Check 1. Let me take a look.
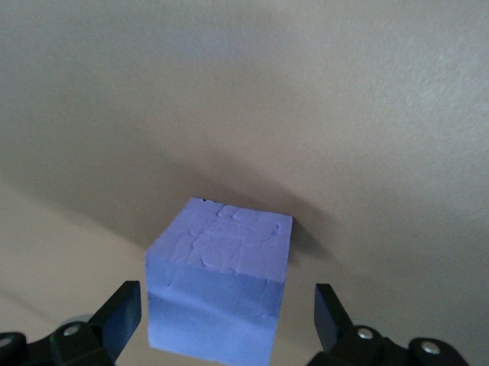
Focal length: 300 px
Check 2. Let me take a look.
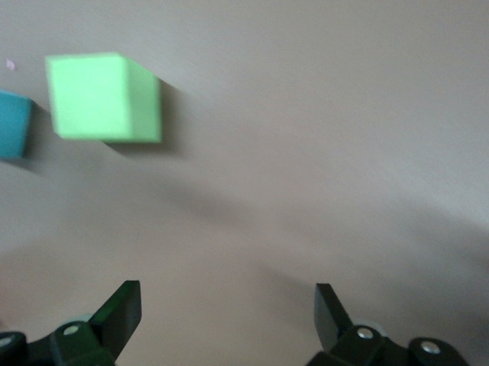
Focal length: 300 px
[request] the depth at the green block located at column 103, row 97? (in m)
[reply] 0.217 meters
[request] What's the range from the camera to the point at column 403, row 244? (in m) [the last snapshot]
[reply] 0.267 meters
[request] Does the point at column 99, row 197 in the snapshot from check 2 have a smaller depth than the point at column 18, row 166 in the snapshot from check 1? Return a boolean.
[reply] False
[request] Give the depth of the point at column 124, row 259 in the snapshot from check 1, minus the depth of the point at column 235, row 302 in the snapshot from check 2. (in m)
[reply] -0.088 meters
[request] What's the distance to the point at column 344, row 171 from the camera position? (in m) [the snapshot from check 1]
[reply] 0.154 meters
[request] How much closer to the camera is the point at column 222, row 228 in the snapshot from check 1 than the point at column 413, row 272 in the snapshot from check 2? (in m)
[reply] 0.121 meters
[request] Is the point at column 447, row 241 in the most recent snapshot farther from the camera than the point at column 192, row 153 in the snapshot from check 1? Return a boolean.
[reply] True
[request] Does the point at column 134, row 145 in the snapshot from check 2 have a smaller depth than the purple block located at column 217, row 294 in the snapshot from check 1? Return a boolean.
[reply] False
